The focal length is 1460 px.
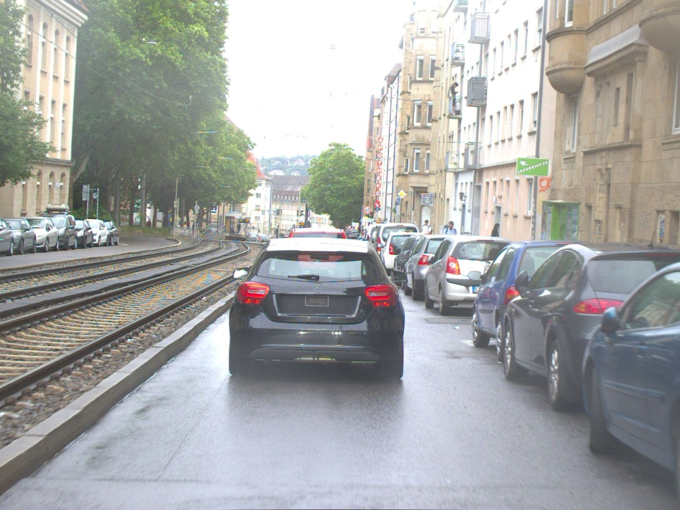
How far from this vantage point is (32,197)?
7791cm

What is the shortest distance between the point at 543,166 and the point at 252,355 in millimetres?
29517

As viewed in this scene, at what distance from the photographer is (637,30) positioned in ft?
109

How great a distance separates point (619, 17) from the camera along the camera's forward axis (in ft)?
115

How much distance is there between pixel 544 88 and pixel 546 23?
7.38 ft

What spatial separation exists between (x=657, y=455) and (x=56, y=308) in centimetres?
1674

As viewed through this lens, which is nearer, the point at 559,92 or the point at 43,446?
the point at 43,446

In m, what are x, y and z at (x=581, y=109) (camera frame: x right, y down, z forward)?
(6.73, -4.04, 40.64)

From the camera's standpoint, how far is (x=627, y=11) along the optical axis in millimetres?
33949

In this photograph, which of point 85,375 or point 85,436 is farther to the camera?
point 85,375

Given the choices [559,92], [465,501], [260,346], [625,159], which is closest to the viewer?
[465,501]

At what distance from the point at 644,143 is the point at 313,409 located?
1991 centimetres

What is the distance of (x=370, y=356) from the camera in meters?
13.9

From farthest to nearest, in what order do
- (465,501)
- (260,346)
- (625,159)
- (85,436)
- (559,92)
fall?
(559,92), (625,159), (260,346), (85,436), (465,501)

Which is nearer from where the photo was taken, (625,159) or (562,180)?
(625,159)

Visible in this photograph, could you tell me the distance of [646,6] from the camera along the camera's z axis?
32156 mm

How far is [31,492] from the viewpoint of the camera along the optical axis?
8.31m

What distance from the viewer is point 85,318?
2246 cm

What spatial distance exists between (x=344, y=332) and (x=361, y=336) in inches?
7.0

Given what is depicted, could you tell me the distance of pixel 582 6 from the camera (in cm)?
3886

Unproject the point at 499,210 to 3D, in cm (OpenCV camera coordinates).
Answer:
(662, -182, 6049)

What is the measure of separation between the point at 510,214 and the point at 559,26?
12.3 m

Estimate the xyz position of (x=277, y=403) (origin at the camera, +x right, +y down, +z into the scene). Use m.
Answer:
(-0.55, 1.30, 12.89)
